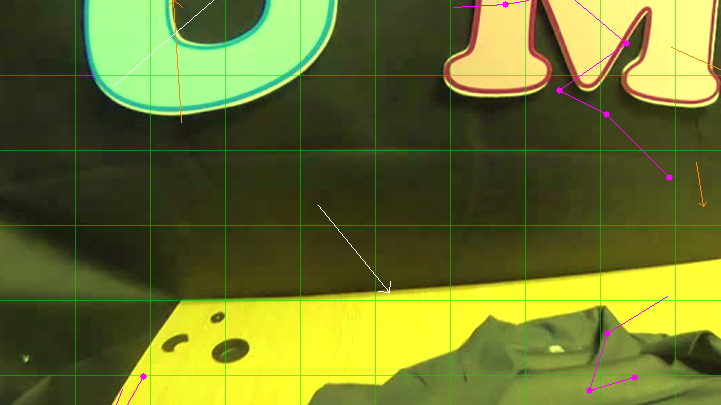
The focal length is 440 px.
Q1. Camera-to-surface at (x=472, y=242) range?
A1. The depth is 22.4 inches.

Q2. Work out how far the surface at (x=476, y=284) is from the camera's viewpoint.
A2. Maybe 24.3 inches.

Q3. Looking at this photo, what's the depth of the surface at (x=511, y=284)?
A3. The depth is 23.9 inches.

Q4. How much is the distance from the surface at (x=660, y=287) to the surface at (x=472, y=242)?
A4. That's roughly 12.3 inches.

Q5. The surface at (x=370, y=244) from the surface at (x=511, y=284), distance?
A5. They're about 8.9 inches apart.

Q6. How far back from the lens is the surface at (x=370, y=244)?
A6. 22.9 inches.

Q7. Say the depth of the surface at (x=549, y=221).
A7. 21.2 inches, roughly.

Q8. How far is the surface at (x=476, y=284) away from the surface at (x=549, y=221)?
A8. The distance is about 6.2 inches.

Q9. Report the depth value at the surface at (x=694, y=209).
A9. Roughly 20.0 inches from the viewpoint.

